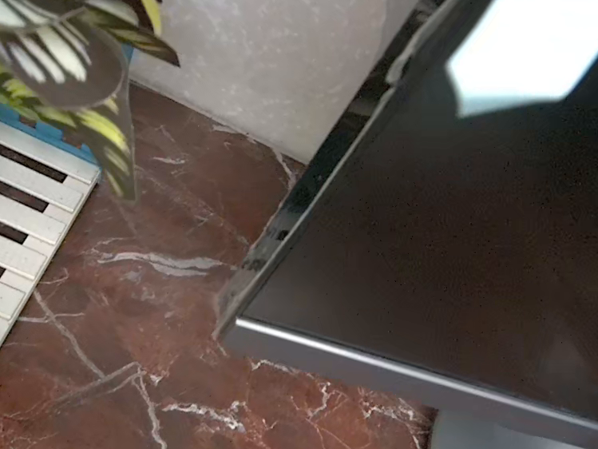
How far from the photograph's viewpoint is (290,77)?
1.787 feet

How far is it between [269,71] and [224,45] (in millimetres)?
51

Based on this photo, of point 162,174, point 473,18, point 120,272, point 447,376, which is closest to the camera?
point 473,18

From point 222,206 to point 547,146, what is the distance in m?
0.37

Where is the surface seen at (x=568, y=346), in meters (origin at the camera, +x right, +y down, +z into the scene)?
(0.078, 0.034, 0.177)

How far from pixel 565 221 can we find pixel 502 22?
0.06m

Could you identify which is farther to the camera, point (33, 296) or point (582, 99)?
point (33, 296)

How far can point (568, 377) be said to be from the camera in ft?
0.62

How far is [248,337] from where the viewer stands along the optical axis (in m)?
0.16

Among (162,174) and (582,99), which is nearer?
(582,99)

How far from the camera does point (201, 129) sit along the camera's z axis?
0.52 m

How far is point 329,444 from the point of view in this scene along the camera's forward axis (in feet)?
1.23

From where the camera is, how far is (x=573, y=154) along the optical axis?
4.89 inches

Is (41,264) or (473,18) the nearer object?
(473,18)

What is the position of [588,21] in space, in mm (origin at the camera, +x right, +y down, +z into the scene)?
(49, -33, 102)

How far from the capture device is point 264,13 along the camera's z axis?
0.51 m

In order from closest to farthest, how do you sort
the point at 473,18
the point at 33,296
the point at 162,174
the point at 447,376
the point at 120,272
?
the point at 473,18, the point at 447,376, the point at 33,296, the point at 120,272, the point at 162,174

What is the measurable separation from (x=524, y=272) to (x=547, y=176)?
0.03 metres

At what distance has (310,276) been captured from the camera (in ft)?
0.49

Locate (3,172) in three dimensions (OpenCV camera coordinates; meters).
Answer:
(-0.215, -0.035, 0.360)

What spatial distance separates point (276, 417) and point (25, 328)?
0.17 meters

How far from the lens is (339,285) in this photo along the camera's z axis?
152mm

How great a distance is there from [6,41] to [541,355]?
0.17 m
